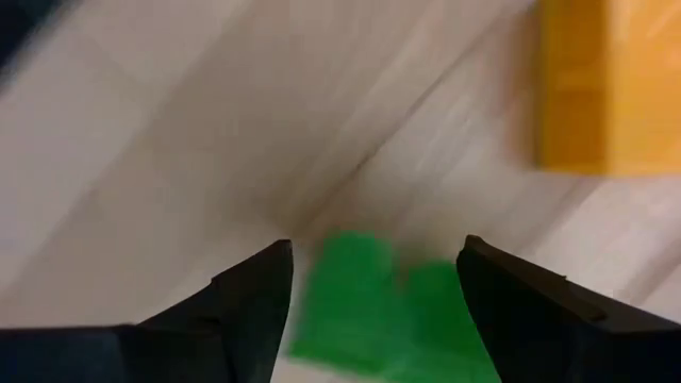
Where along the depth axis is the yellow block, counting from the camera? 9.6 centimeters.
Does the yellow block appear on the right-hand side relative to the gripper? Yes.
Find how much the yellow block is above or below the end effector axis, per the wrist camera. Up by 6.3 centimeters.
